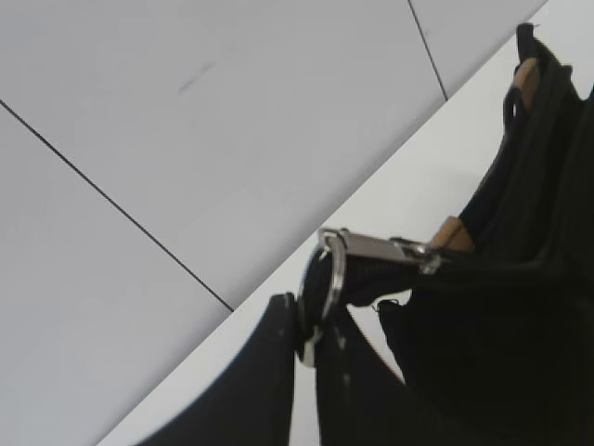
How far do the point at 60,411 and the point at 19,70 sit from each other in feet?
1.041

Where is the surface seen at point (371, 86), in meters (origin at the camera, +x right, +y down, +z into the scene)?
(0.086, -0.139, 0.526)

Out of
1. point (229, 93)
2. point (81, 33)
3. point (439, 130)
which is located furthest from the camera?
point (439, 130)

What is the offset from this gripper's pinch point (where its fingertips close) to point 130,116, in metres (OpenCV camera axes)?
(-0.146, -0.113, 0.274)

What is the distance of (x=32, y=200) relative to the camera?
1.220 feet

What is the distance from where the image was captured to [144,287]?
451mm

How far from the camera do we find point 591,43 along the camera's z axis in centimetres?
52.1

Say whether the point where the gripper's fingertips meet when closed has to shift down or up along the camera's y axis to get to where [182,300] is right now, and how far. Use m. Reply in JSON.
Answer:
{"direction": "down", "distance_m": 0.062}

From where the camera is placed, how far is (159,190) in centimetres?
42.9

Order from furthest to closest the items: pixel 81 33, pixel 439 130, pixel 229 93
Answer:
1. pixel 439 130
2. pixel 229 93
3. pixel 81 33

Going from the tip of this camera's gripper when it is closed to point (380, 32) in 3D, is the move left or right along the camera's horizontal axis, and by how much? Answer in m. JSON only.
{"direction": "right", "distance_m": 0.090}

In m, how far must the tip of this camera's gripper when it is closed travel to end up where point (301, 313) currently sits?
0.018

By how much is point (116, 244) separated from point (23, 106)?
139 millimetres

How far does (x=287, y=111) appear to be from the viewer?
18.75 inches

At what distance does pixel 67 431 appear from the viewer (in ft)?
1.500

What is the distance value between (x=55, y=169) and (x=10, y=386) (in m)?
0.203

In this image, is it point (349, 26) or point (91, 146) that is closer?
point (91, 146)

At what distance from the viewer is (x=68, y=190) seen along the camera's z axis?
38.5 cm

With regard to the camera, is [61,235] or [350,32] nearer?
[61,235]

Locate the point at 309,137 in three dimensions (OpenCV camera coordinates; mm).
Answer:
(14, -78, 502)

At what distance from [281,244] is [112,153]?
0.703ft

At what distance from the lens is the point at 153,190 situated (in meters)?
0.426

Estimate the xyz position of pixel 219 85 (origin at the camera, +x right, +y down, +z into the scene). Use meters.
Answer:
(-0.072, -0.114, 0.427)

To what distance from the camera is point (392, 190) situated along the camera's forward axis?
511mm

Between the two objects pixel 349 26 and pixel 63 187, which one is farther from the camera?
pixel 349 26

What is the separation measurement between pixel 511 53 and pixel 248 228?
0.385 m

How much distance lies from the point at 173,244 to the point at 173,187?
0.197 ft
